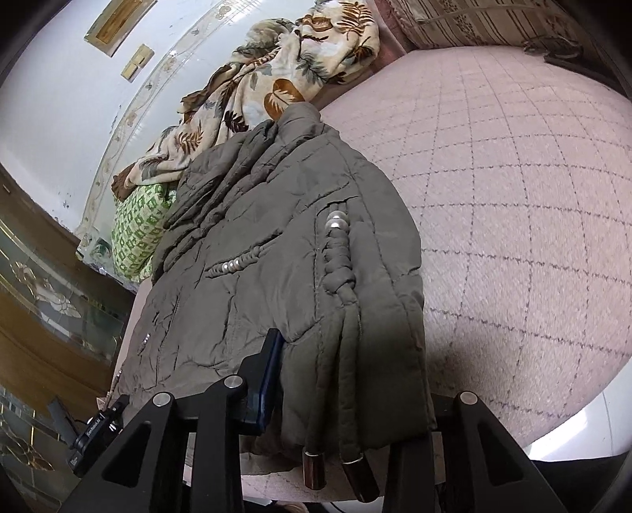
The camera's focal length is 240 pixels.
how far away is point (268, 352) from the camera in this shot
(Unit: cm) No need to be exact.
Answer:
9
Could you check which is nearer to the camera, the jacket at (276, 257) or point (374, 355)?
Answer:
point (374, 355)
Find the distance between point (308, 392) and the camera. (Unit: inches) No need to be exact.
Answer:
3
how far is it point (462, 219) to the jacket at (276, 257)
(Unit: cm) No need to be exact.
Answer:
12
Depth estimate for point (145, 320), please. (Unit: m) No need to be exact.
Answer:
0.35
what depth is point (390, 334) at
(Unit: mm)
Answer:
76
